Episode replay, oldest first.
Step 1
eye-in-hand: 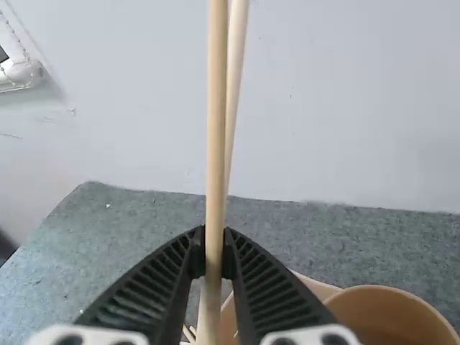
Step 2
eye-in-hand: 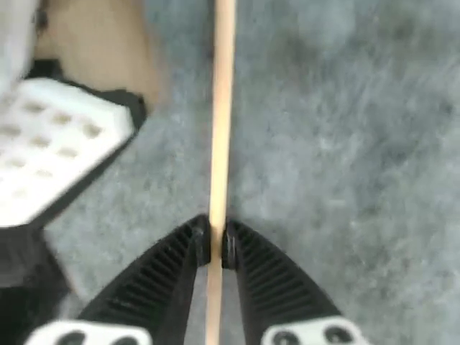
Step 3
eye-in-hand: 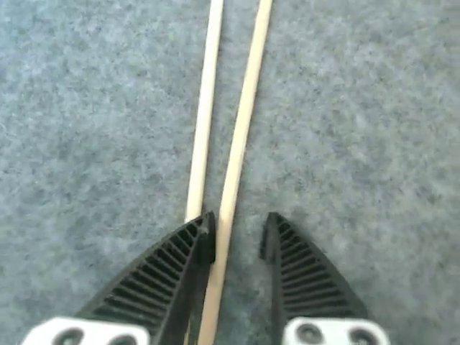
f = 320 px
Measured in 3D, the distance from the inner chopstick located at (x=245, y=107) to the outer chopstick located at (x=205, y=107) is 18 mm.
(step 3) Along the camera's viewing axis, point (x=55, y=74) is 146 mm out.
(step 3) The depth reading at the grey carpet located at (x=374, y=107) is 146 mm.
